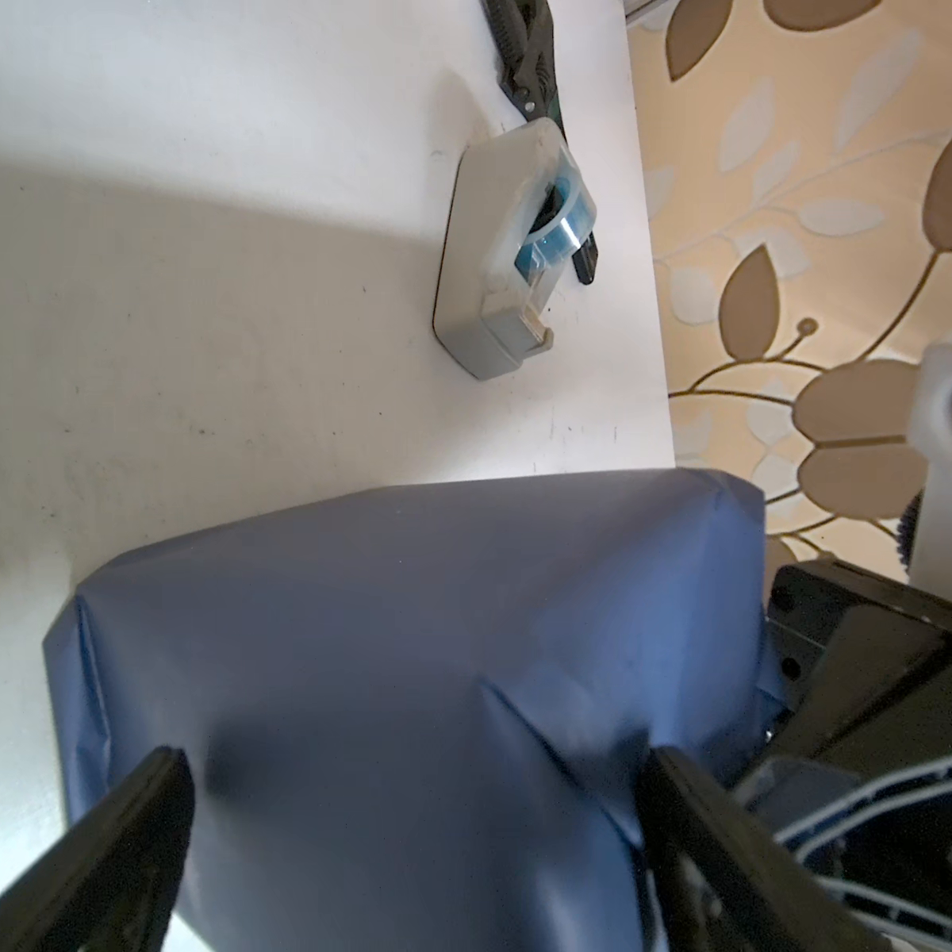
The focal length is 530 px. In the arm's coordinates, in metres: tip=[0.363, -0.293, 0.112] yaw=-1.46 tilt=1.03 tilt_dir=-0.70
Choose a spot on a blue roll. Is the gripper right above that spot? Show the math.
Blue roll: pixel (557, 240)
Spot straight below the gripper: (414, 782)
Gap right in the picture ~ 0.152 m
Gap up in the picture ~ 0.184 m
Picture right, in the arm's axes = (cos(yaw), sin(yaw)) = (cos(-1.46), sin(-1.46)) = (0.111, -0.994)
Picture up, in the arm's axes = (-sin(yaw), cos(yaw)) = (0.994, 0.111)
Move = gap right * picture right + gap up * picture up = 0.152 * (0.111, -0.994) + 0.184 * (0.994, 0.111) = (0.200, -0.131) m
New position = tip + move = (0.363, -0.293) + (0.200, -0.131) = (0.563, -0.424) m
Length of the move = sqrt(0.200**2 + (-0.131)**2) = 0.239 m
Lined up (within 0.02 m)? 0.239 >= 0.02, so no
